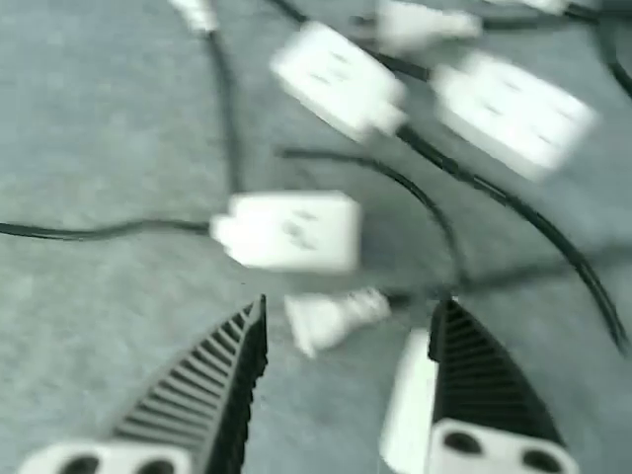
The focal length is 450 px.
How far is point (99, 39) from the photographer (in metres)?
0.223

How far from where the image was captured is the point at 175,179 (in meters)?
0.202

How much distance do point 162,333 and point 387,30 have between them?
0.159 m

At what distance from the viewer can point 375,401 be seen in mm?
170

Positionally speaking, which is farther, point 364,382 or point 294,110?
point 294,110

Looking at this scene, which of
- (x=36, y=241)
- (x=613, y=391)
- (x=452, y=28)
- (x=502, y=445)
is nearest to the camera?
(x=502, y=445)

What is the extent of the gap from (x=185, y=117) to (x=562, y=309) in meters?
0.175

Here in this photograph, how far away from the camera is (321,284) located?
181mm

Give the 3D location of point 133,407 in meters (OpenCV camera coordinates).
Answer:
(-0.031, 0.032, 0.082)

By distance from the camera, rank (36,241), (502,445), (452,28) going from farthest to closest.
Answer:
(36,241) → (452,28) → (502,445)

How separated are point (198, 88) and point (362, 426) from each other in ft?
0.527

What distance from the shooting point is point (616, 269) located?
16.4 cm

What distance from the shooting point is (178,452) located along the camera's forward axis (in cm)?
7.2

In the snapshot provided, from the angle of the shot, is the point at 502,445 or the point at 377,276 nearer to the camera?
the point at 502,445

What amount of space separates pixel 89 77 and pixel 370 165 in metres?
0.146

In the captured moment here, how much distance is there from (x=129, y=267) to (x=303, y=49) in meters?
0.119

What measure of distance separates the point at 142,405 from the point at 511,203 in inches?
5.80

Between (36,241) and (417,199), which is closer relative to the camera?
(417,199)

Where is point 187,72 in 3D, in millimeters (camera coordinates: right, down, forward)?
(-56, -74, 211)

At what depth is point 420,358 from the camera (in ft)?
0.553

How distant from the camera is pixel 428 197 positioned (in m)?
0.179

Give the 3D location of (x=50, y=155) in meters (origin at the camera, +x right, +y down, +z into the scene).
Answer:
(-0.123, -0.036, 0.218)

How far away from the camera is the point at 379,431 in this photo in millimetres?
168
